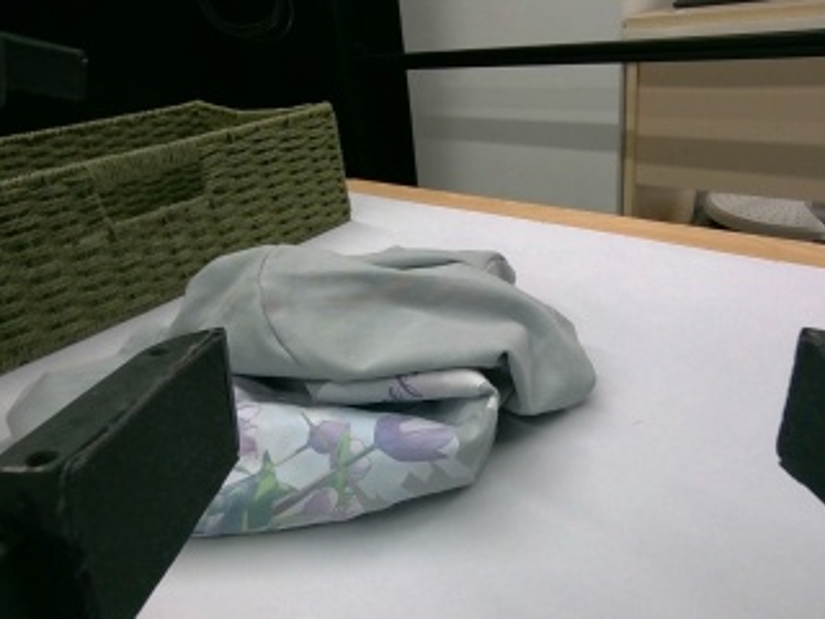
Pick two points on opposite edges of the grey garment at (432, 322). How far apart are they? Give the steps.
Actual size: about 19.3 cm
Endpoints: (190, 288), (578, 343)
Apparent size = sqrt((578 - 190)^2 + (343 - 288)^2) = 392 px
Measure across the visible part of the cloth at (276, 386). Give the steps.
Actual size: about 12.6 cm
Endpoints: (256, 248), (297, 523)
Apparent size = sqrt((297 - 256)^2 + (523 - 248)^2) = 278 px
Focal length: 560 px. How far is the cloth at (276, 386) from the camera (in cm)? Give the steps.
Distance = focal length * actual size / apparent size = 560 * 12.6 / 278 = 25.4 cm
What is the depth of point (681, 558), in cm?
20.2
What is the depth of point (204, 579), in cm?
21.7
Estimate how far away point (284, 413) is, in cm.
23.3
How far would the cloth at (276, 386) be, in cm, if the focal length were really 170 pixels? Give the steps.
Distance = focal length * actual size / apparent size = 170 * 12.6 / 278 = 7.7 cm
